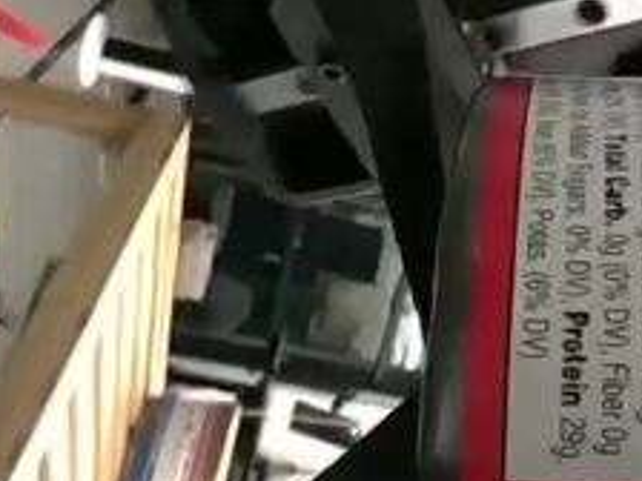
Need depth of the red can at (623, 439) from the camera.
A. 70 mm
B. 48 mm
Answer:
A
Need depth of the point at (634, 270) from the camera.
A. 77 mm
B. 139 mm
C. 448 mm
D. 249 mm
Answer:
A
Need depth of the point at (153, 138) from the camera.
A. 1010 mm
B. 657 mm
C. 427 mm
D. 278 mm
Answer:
C
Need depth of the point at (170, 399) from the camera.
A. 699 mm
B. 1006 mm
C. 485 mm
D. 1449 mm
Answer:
C
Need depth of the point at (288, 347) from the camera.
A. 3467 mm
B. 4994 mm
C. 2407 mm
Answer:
B
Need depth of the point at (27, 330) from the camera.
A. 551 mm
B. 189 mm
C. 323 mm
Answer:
C
